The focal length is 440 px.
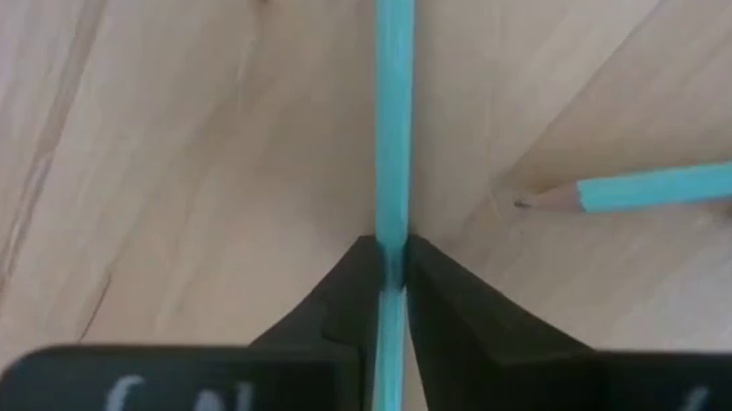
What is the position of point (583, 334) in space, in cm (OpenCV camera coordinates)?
(5.7, 3.4, 11.5)

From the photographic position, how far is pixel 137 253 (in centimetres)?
11.8

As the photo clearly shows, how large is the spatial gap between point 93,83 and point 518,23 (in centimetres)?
9.4

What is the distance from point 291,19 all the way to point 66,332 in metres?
0.125

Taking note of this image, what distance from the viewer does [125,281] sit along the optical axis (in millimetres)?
124

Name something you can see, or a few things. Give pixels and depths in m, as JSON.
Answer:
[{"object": "shaft", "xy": [393, 225], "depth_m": 0.098}]

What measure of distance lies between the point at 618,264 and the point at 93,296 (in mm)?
145

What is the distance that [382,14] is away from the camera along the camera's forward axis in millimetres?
82

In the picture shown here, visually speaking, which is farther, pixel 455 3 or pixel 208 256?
pixel 208 256

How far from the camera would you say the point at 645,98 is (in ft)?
0.287

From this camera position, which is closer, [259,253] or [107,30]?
[107,30]

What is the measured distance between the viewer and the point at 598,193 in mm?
92

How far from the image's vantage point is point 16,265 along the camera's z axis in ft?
0.411

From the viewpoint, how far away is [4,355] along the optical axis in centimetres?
14.5

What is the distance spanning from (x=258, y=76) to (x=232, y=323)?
0.073 metres

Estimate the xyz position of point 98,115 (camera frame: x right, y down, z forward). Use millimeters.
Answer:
(-64, -22, 100)

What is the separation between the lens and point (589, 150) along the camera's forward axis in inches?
3.67
